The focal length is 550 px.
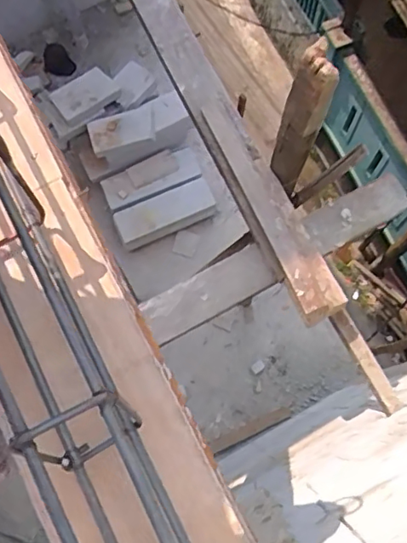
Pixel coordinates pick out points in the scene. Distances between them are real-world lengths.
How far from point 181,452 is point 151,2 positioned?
54.24 inches

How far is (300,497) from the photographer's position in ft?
3.65

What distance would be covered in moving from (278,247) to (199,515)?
34.84 inches

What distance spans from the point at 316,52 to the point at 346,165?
578 millimetres

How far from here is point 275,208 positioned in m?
1.37

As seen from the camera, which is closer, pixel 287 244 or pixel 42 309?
pixel 42 309

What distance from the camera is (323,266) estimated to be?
4.407 ft

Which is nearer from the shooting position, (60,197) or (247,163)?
(60,197)

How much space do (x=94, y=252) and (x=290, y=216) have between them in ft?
2.91

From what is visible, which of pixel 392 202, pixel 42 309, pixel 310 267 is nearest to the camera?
pixel 42 309

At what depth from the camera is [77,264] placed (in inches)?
21.28

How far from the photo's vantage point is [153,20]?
1.56m

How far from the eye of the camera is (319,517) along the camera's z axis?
2.930 feet

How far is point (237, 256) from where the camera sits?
1424 mm

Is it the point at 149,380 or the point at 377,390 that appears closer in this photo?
the point at 149,380

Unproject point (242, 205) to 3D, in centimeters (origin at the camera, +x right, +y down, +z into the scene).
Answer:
(10.0, -16.9, 140.5)

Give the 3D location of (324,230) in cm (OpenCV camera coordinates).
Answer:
(31.9, -10.9, 143.5)

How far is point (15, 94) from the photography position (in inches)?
23.32

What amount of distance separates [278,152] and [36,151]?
0.84 meters

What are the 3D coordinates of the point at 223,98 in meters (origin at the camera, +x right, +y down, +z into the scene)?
(0.052, -0.451, 1.426)

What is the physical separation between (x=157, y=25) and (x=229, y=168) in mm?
500

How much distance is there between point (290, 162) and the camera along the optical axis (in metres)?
1.31

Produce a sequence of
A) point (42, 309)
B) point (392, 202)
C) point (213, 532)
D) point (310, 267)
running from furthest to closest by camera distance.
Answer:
point (392, 202)
point (310, 267)
point (42, 309)
point (213, 532)
